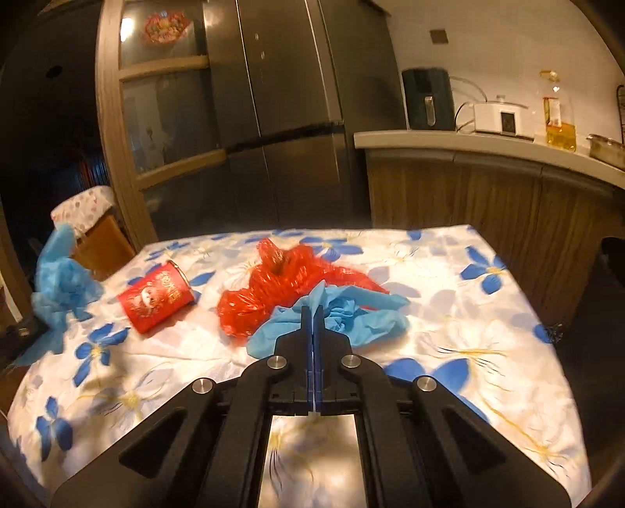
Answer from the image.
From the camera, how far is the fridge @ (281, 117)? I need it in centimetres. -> 79.4 cm
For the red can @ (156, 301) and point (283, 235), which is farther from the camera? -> point (283, 235)
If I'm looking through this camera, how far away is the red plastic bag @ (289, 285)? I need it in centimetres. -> 20.9 cm
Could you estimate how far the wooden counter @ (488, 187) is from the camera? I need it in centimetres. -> 55.9 cm
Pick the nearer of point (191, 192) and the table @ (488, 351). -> the table @ (488, 351)
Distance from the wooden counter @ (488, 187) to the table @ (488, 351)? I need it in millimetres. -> 623 mm
